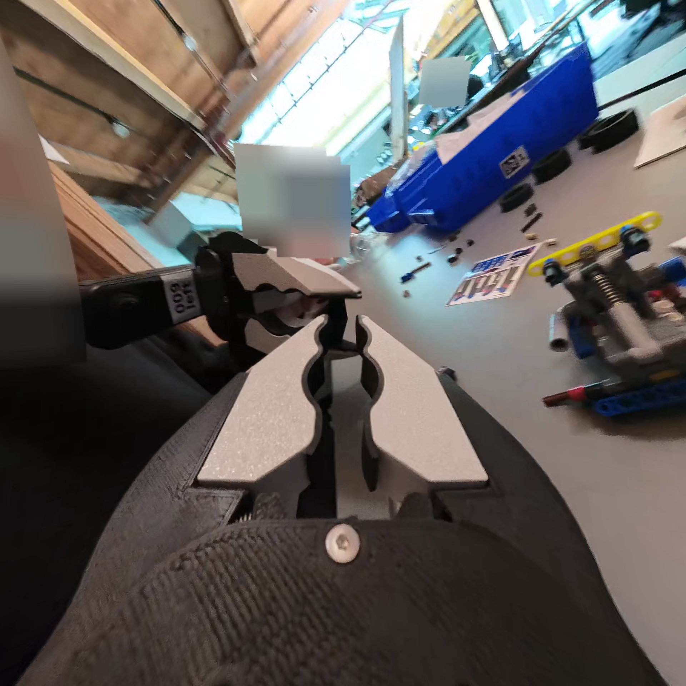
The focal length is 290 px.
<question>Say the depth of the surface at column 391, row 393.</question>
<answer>Somewhere near 3.4 inches.</answer>
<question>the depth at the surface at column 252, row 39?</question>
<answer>I'd estimate 143.7 inches.</answer>
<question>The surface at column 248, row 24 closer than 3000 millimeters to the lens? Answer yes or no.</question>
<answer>no</answer>
